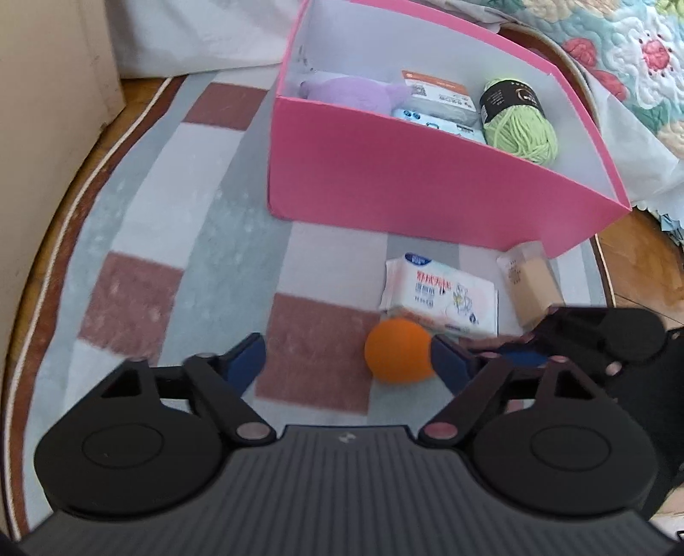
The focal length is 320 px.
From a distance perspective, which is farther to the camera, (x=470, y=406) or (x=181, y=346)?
(x=181, y=346)

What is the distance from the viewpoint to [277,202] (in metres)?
0.208

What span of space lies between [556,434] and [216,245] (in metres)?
0.210

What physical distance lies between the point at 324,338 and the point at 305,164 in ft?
0.347

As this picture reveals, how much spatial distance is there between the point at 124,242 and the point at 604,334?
310 mm

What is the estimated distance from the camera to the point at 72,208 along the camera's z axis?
0.186 meters

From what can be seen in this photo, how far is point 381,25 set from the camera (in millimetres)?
248

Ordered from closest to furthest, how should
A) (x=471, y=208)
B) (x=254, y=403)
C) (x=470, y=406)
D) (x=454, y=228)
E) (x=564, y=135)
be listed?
1. (x=470, y=406)
2. (x=254, y=403)
3. (x=471, y=208)
4. (x=454, y=228)
5. (x=564, y=135)

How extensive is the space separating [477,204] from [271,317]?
15.3cm

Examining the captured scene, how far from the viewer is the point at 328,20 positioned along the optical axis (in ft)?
0.805

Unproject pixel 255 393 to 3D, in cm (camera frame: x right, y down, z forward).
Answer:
(-5.4, 7.6, 17.4)

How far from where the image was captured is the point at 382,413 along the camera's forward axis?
18.6 cm

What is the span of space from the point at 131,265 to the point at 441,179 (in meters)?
0.210

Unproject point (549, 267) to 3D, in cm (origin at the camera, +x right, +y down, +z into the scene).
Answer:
(17.3, 0.3, 23.2)

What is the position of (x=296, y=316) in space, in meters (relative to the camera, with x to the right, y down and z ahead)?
(-0.031, 0.033, 0.199)

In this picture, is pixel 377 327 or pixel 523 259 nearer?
pixel 377 327

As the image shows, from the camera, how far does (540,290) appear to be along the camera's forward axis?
0.730 ft

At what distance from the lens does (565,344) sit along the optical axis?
144 millimetres

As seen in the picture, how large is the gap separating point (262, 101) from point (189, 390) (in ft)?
0.907

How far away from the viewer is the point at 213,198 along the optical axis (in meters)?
0.220

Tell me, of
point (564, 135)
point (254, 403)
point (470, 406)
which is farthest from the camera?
point (564, 135)

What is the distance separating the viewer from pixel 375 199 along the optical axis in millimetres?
201
